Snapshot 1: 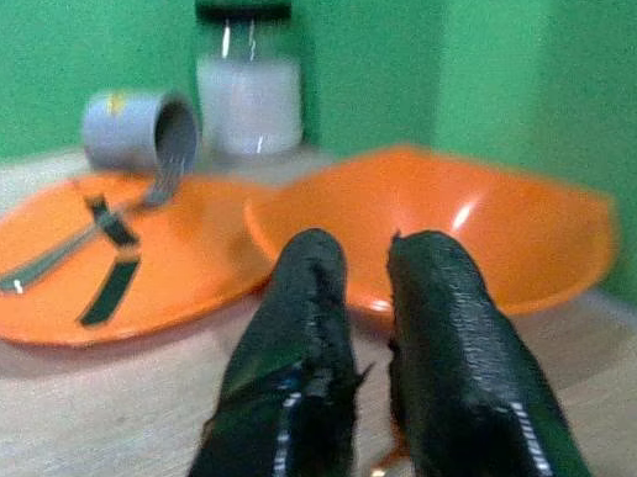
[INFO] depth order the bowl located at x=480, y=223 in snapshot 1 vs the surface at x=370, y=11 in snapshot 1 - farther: surface at x=370, y=11 in snapshot 1
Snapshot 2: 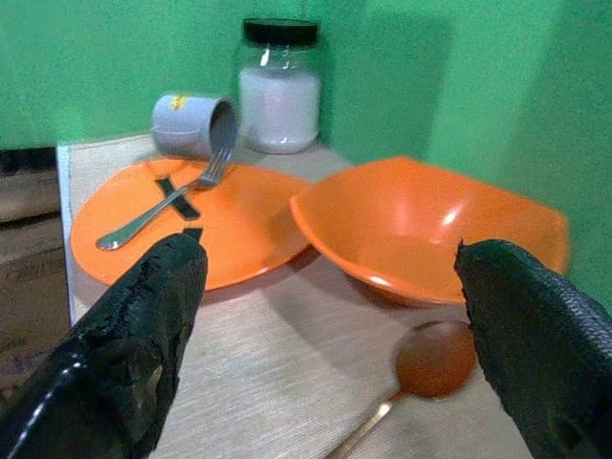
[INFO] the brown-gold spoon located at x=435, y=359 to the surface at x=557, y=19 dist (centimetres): 23
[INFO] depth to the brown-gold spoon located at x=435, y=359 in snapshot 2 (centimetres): 22
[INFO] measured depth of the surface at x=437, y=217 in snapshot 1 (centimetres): 32
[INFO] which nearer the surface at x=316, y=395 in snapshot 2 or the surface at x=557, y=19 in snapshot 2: surface at x=316, y=395 in snapshot 2
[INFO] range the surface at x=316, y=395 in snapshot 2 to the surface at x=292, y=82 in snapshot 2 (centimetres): 36
